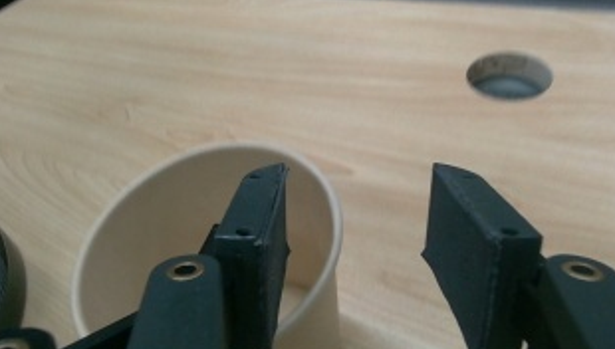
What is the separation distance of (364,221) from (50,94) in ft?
0.967

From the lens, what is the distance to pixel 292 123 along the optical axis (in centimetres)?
27.5

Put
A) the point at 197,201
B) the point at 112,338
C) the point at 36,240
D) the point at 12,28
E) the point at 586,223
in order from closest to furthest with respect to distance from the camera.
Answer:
1. the point at 112,338
2. the point at 197,201
3. the point at 586,223
4. the point at 36,240
5. the point at 12,28

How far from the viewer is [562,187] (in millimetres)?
205

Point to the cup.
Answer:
[149,260]

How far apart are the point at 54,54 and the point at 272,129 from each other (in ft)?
0.881

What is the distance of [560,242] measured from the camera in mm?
186

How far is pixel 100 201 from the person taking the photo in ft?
0.861

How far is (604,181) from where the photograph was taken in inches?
7.96

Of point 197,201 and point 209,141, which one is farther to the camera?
point 209,141

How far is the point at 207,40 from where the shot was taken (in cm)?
37.1

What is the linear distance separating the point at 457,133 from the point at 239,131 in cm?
13.5

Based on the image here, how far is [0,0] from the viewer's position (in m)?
1.237

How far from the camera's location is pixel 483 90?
0.268m

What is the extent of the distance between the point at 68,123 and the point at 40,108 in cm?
4.5

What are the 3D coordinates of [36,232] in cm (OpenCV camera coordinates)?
(-15.7, 3.4, 25.4)

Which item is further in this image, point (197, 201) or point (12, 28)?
point (12, 28)

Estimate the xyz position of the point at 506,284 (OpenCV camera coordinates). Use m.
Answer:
(0.034, 0.019, 0.071)
